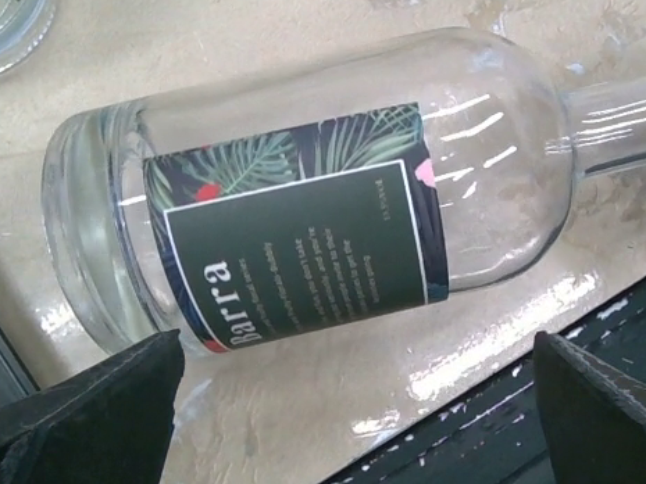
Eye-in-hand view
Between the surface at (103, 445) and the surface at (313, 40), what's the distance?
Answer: approx 220 millimetres
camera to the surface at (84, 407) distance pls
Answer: I'd say 101 millimetres.
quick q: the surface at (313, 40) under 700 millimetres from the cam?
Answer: Yes.
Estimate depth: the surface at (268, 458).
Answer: It's about 259 millimetres away.
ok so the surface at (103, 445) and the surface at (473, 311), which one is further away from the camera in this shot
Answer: The surface at (473, 311) is further away.
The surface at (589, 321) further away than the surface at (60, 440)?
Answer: Yes.
